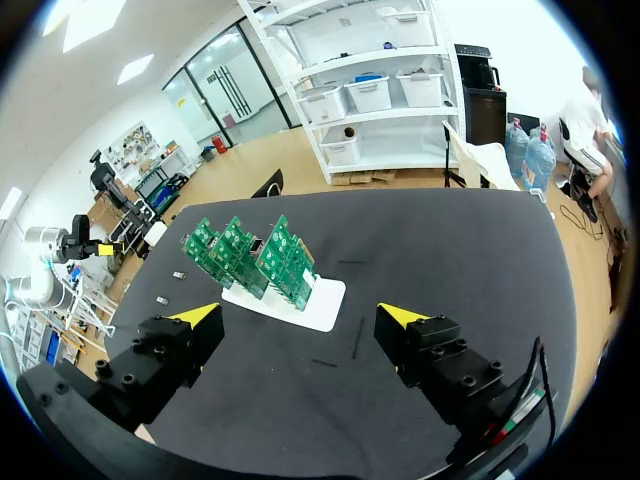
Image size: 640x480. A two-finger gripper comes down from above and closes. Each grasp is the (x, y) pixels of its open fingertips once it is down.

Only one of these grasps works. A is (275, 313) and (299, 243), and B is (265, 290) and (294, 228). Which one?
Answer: B

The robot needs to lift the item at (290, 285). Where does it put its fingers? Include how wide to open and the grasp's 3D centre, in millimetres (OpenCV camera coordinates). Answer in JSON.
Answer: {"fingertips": [[263, 290], [299, 227]], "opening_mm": 85, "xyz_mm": [-26, 26, 225]}

